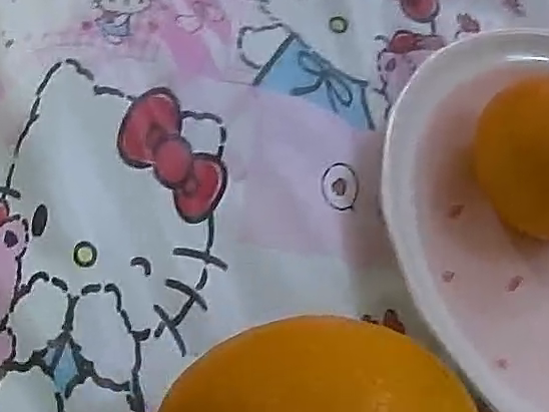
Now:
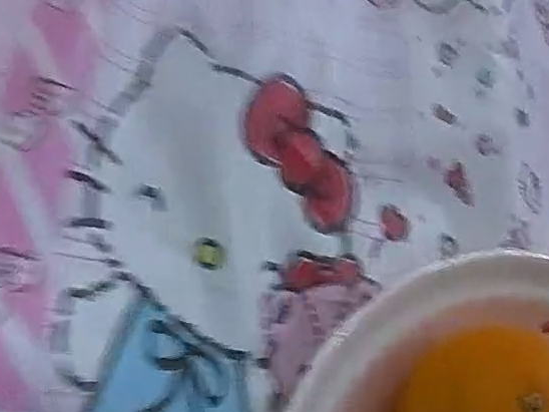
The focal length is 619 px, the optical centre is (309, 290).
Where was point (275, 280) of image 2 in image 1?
[384, 45]
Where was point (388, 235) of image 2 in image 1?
[464, 29]
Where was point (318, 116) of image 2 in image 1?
out of view
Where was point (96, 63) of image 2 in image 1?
out of view
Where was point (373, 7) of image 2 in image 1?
out of view
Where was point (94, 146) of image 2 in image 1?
out of view
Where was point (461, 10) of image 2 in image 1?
out of view
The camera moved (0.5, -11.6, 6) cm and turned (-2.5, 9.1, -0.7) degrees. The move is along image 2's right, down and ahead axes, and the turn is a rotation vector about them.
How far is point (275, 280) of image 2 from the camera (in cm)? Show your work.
In image 1: (384, 45)
Lens distortion: too large to triangulate
Depth: about 19.1 cm
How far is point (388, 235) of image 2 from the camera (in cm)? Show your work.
In image 1: (464, 29)
Lens distortion: too large to triangulate
Depth: about 21.0 cm
